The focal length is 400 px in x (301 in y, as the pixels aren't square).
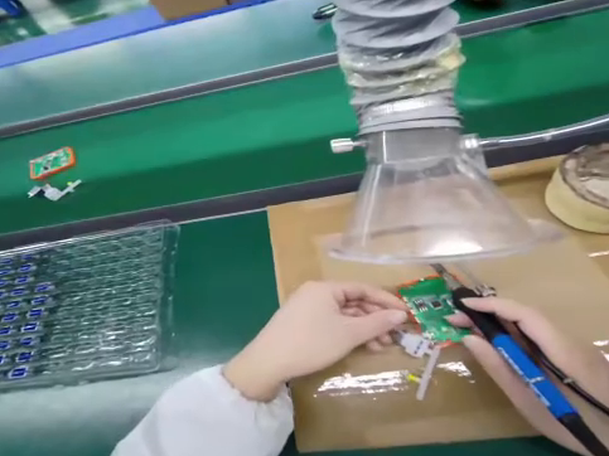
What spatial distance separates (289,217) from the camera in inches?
19.46

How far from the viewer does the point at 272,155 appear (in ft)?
2.407

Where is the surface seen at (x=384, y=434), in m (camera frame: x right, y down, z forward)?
(0.064, 0.217, 0.364)

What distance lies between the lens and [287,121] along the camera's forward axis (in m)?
0.709

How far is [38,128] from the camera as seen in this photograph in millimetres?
801

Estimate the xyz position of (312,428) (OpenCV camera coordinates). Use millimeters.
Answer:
(6, 220, 376)

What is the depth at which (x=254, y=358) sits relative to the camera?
0.322 metres

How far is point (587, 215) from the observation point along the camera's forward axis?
37.6 cm

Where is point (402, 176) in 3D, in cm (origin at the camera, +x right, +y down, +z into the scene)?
(7.7, -5.4, 31.2)

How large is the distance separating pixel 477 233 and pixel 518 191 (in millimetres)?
200

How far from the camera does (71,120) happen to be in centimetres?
78.6

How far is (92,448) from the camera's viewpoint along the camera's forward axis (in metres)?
0.424

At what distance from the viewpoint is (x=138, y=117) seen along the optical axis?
755 mm

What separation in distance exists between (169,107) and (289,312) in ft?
2.042
